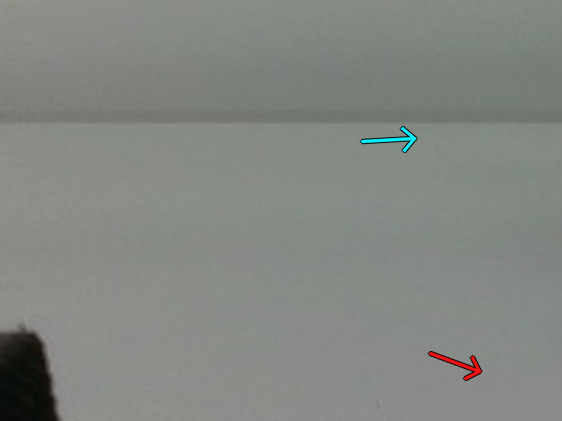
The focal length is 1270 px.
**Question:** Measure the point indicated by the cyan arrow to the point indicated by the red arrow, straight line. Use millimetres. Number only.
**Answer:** 178

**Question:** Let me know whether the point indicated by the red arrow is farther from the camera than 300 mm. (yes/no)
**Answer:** Yes

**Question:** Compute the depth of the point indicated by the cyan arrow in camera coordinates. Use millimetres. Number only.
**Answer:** 600

